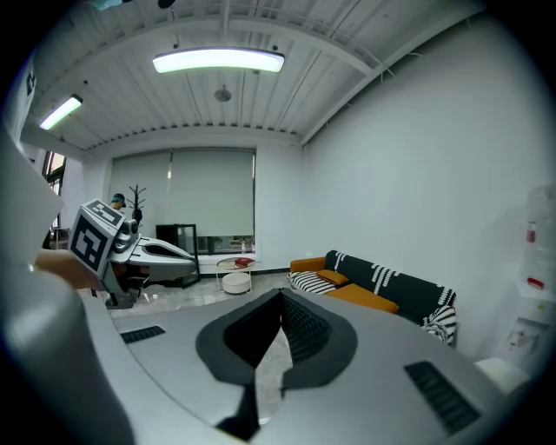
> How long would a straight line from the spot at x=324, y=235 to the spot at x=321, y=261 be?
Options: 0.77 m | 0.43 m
0.43 m
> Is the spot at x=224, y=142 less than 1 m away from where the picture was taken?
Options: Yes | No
No
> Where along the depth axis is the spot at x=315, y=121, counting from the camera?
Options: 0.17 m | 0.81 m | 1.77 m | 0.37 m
1.77 m
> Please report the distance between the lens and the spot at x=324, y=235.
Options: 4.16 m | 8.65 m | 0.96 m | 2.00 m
2.00 m
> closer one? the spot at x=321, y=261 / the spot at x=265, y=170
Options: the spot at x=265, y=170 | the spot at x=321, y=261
the spot at x=321, y=261
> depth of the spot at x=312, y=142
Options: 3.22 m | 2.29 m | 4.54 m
2.29 m
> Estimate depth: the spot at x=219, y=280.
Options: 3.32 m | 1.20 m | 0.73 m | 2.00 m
2.00 m
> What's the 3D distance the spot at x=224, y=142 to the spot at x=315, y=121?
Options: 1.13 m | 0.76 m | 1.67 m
1.67 m
